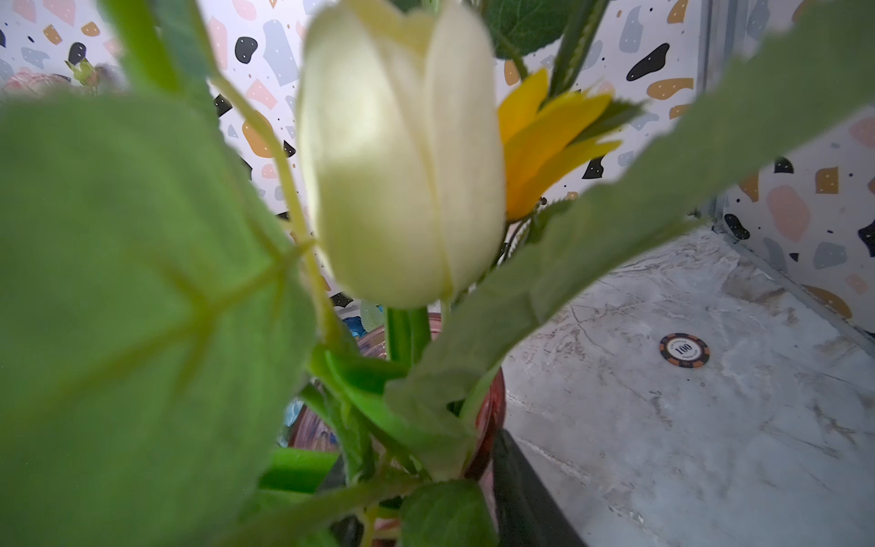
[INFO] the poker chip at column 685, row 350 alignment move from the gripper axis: right: 0.257 m, then down: 0.118 m
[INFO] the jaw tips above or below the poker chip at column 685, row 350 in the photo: below
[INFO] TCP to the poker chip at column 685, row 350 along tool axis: 0.185 m
